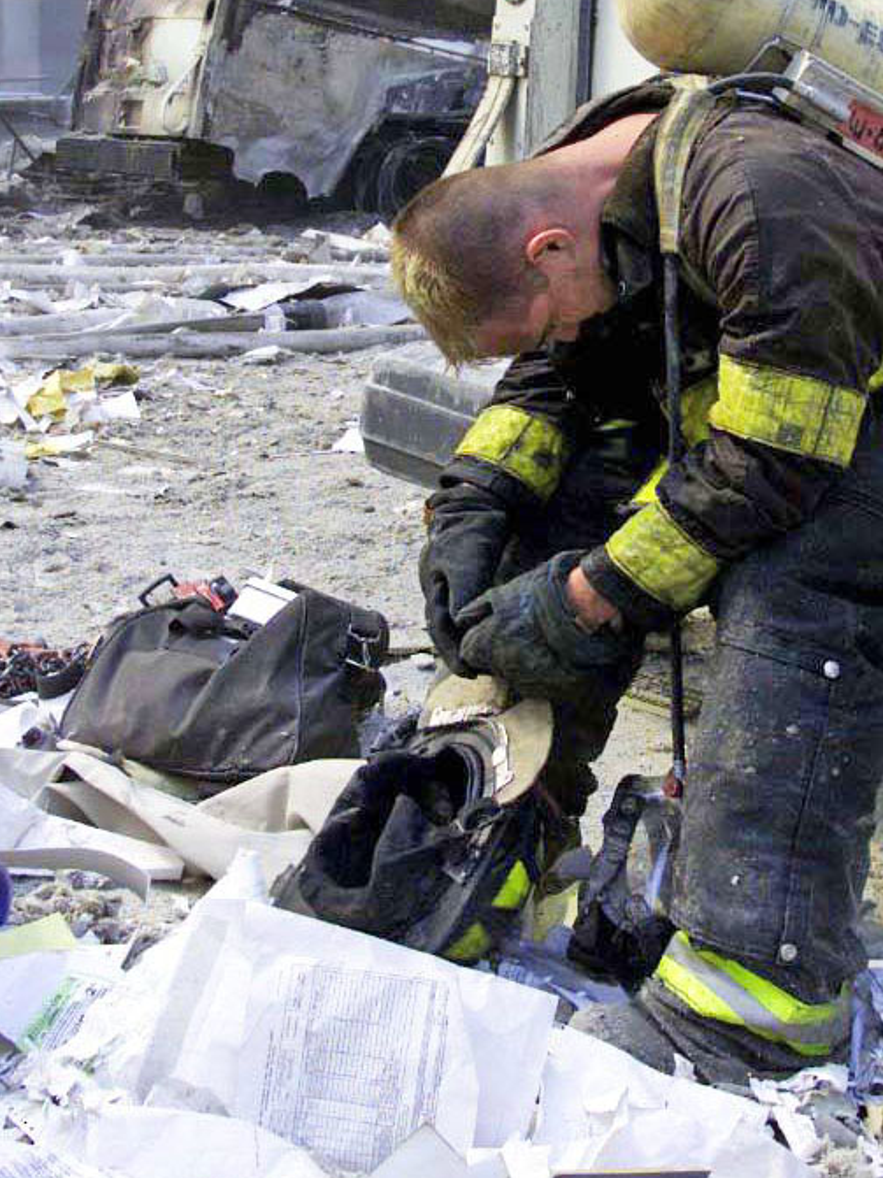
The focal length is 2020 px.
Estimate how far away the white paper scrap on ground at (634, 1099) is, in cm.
233.2
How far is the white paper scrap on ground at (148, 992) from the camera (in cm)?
240.2
